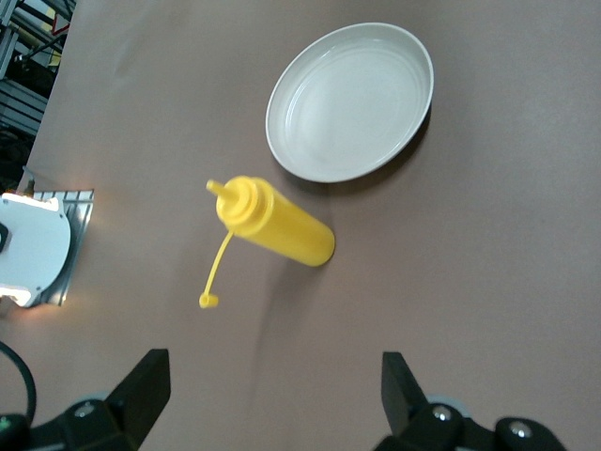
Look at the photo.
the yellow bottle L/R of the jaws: Left.
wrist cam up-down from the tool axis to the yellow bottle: Up by 2 in.
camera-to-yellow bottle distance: 10 in.
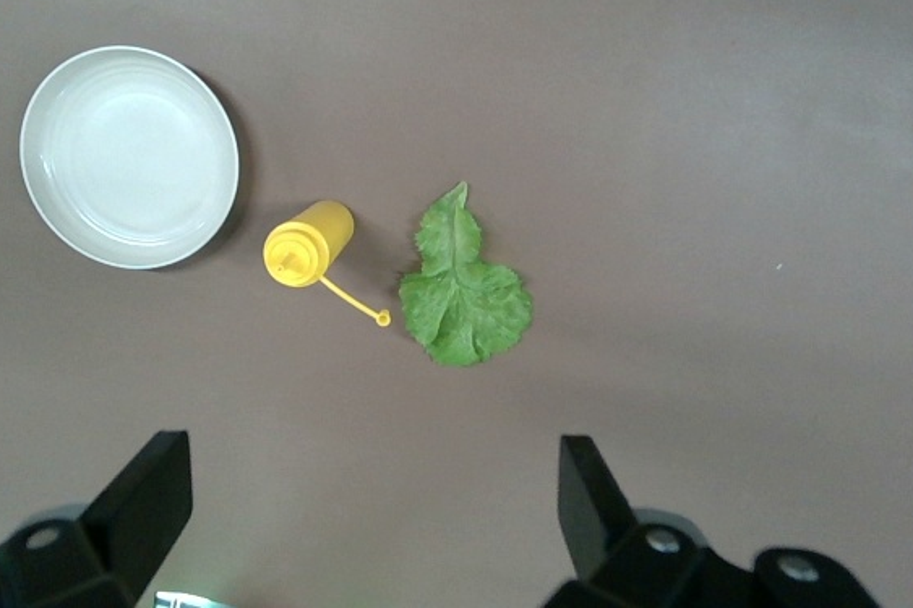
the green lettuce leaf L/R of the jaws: Right.
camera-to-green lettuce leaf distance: 23 in.
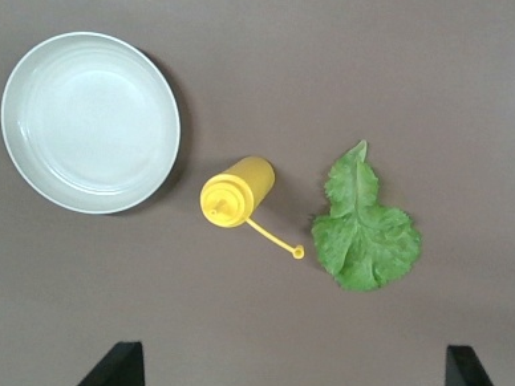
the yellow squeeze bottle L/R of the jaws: Left.
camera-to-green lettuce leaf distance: 23 in.
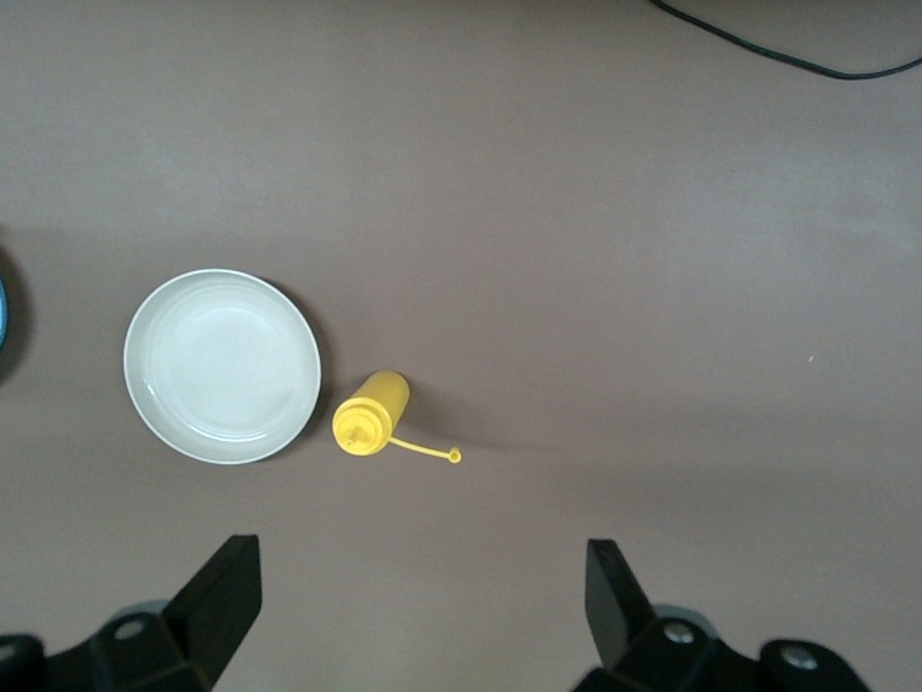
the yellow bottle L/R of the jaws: Left.
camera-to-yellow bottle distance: 17 in.
